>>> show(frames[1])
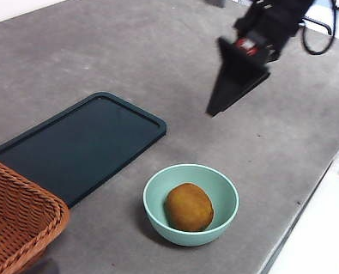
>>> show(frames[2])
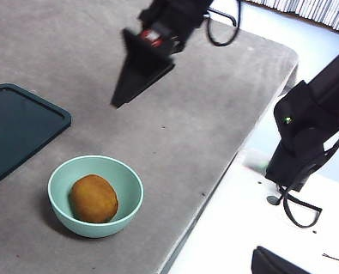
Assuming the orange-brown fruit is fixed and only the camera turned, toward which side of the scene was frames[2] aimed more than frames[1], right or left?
Right.

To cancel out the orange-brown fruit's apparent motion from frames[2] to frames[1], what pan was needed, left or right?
Right.

